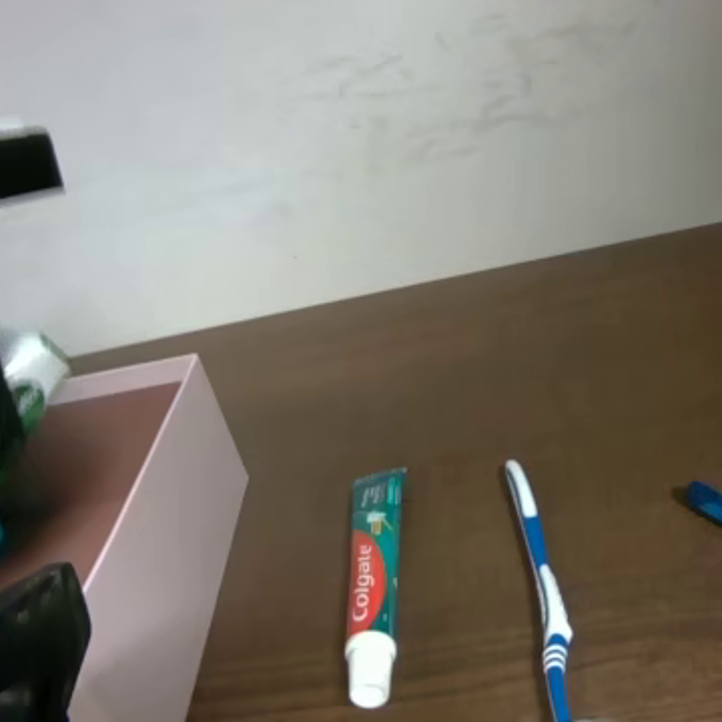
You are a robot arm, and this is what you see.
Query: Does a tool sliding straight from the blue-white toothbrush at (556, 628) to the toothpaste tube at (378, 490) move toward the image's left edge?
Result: yes
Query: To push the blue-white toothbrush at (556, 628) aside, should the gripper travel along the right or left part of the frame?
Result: right
